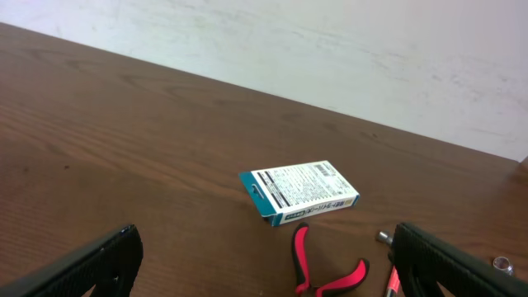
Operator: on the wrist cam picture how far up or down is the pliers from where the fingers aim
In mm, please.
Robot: Down by 157 millimeters
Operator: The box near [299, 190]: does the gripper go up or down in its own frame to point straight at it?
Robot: Down
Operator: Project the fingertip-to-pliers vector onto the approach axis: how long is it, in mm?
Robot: 110 millimeters
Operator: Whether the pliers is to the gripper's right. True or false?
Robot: True
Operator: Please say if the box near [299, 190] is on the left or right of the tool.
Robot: Right
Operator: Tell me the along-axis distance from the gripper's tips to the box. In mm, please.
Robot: 212 millimeters
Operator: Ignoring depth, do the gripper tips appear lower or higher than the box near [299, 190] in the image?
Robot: Lower
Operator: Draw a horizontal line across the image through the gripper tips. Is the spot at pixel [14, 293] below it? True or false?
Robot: True
